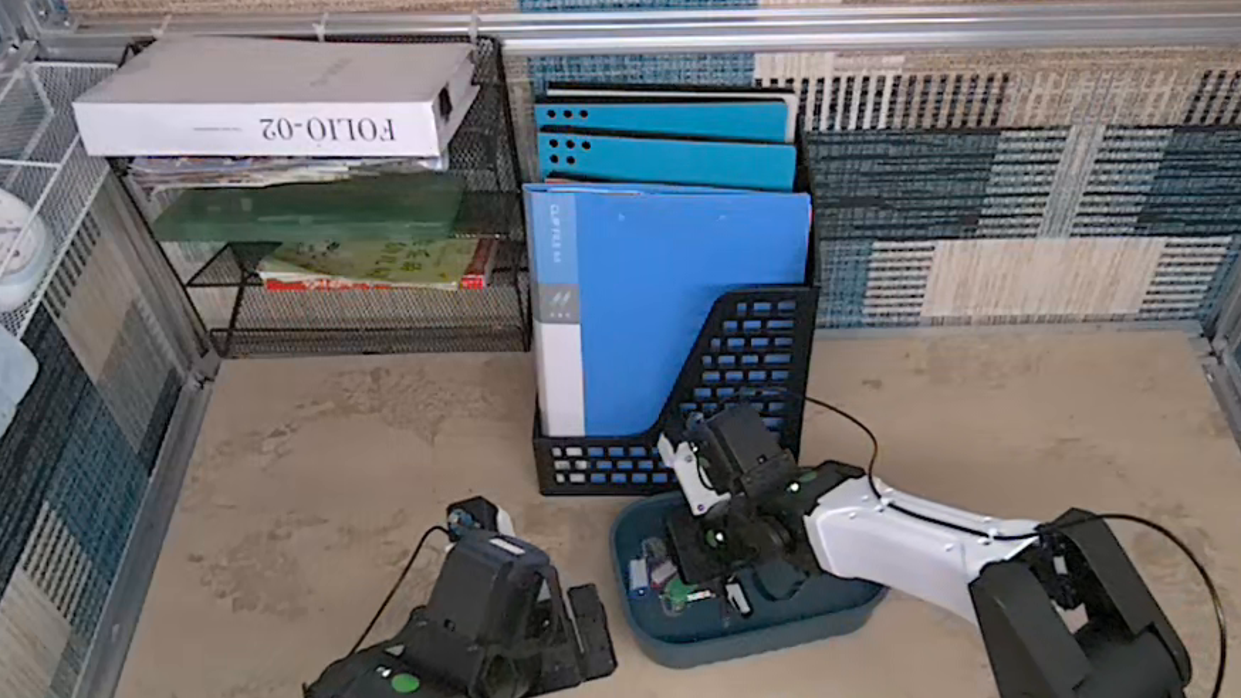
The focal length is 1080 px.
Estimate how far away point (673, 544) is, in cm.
93.8
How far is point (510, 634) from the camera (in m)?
0.67
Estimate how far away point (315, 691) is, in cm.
58.6
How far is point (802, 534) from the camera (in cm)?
77.3
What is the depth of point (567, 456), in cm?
104.7
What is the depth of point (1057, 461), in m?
1.13
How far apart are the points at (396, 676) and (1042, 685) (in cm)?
35.9
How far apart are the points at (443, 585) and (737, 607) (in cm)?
41.3
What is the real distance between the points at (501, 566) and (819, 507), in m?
0.24
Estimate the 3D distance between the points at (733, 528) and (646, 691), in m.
0.18
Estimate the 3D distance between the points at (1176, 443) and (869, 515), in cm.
56.5
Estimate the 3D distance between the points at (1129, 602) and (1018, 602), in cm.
7.3
